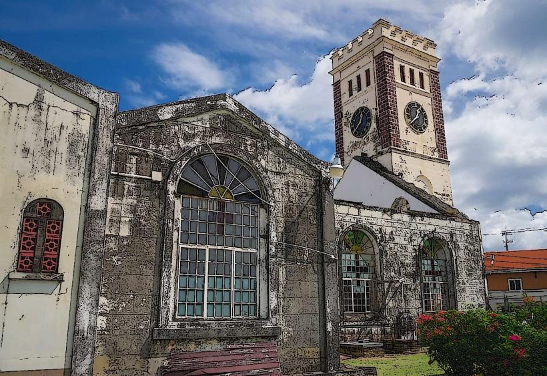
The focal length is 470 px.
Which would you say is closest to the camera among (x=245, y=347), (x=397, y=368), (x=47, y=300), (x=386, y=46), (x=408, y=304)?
(x=47, y=300)

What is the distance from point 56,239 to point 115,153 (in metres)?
1.84

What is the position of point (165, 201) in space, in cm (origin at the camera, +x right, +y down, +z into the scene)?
(-204, 25, 880)

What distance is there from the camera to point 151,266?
841 centimetres

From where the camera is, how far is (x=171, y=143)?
30.0 feet

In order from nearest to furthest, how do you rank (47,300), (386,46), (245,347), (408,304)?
(47,300) → (245,347) → (408,304) → (386,46)

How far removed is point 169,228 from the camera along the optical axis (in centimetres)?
869

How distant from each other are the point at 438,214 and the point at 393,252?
3438 millimetres

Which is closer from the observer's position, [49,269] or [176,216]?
[49,269]

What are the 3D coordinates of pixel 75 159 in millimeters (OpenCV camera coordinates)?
(-3416, -484, 8070)

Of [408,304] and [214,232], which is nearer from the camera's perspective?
[214,232]

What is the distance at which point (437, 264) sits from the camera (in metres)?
20.0

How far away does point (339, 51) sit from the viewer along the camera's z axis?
107 ft

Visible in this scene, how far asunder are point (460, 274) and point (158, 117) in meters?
16.1

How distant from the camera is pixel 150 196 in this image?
8.70m

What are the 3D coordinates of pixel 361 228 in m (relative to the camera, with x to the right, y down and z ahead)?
(3.38, 1.56, 17.86)

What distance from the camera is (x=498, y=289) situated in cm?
3309

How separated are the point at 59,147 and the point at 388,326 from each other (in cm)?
1363

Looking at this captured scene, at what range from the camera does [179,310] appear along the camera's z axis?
8.64 meters

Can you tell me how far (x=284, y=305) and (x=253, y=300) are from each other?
66 centimetres

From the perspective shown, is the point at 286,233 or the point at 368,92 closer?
the point at 286,233

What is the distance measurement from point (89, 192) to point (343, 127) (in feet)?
81.5

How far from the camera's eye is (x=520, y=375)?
923 centimetres
